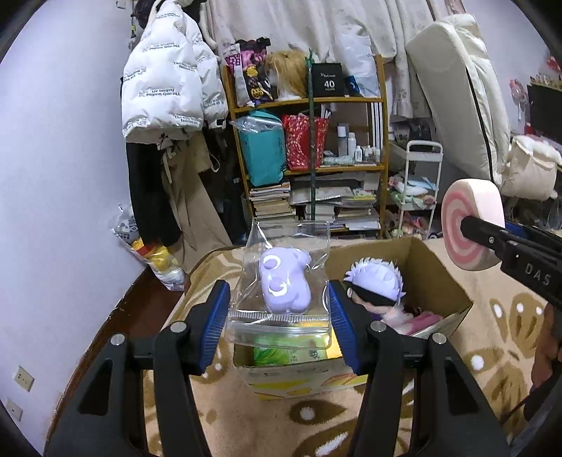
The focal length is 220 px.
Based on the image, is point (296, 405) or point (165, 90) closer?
point (296, 405)

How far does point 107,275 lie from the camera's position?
2.516 feet

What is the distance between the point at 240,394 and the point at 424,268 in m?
0.29

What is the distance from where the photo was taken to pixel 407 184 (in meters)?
0.84

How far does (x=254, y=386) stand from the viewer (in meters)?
0.17

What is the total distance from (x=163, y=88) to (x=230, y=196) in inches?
25.97

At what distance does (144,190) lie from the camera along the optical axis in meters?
0.74

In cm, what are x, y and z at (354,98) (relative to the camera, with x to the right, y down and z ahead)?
(32.8, -56.2, 76.9)

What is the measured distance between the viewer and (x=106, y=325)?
706 millimetres

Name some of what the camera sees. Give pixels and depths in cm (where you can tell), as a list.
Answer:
- open cardboard box [415,267]: 26.5 cm
- patterned beige blanket [492,334]
- clear zip bag [286,281]
- white-haired doll [376,281]: 24.4 cm
- green packet [288,352]

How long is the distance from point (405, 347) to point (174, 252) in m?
1.03

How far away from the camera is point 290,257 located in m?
0.12

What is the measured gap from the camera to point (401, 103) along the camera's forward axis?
2.799 feet

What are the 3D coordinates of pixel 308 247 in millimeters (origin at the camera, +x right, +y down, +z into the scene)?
(17, 10, 120)

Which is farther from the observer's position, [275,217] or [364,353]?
[275,217]

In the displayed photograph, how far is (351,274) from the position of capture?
0.28 m

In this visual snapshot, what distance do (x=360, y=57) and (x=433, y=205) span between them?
743mm

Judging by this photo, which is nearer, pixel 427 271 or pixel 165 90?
pixel 427 271
